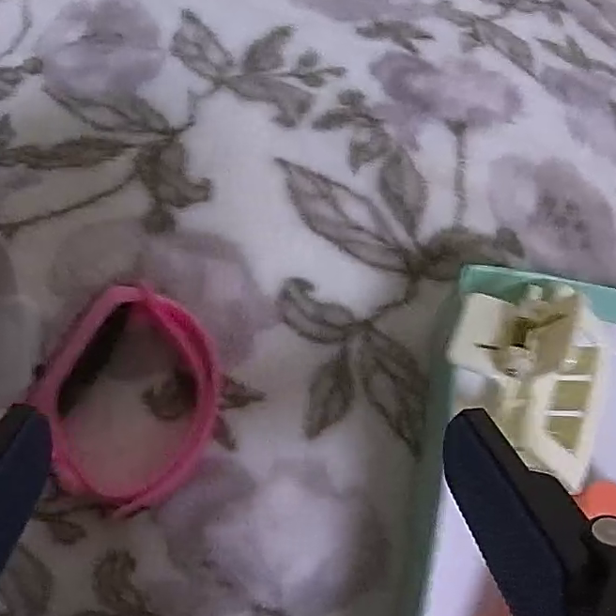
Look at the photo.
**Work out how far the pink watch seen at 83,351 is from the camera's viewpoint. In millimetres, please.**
155 mm

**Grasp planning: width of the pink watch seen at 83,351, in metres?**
0.049 m

